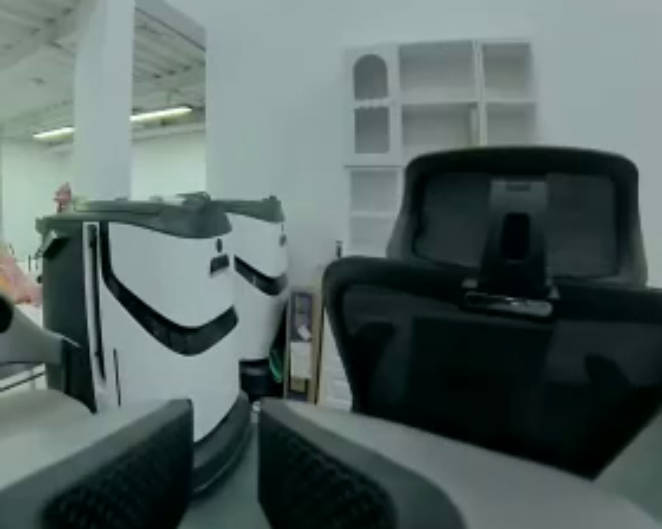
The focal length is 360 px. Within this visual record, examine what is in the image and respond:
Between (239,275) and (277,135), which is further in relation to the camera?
(277,135)

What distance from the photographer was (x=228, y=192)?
2.339m

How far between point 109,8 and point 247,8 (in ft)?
3.441

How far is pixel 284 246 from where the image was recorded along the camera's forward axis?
2039 millimetres

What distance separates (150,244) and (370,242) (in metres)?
1.281

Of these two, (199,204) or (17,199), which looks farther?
(17,199)

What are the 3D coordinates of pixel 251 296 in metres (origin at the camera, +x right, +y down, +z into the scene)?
(-0.392, 0.165, 1.770)

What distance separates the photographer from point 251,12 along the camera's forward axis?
206.8cm

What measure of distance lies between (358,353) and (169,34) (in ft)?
10.527

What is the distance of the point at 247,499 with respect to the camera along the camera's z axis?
1.256 metres

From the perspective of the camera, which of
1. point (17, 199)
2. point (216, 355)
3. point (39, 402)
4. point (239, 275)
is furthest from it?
point (17, 199)

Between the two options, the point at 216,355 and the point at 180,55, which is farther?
the point at 180,55

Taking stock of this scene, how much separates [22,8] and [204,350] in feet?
9.465

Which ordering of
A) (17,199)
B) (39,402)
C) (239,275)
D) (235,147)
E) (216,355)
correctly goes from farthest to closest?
(17,199) → (235,147) → (239,275) → (216,355) → (39,402)

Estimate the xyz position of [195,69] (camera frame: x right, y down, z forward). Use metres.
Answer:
(-1.441, -2.221, 3.448)

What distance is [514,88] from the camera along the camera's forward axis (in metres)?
1.822

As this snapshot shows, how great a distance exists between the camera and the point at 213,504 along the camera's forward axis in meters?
1.193

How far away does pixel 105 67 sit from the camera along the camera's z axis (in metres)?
1.373

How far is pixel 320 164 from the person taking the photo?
2118 mm

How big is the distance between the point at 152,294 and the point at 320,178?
1.378 m

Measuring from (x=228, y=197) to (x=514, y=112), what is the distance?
1823 mm

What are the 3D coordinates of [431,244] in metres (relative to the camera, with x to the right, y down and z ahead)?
(0.140, -0.027, 0.509)

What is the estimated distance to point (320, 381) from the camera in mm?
1747
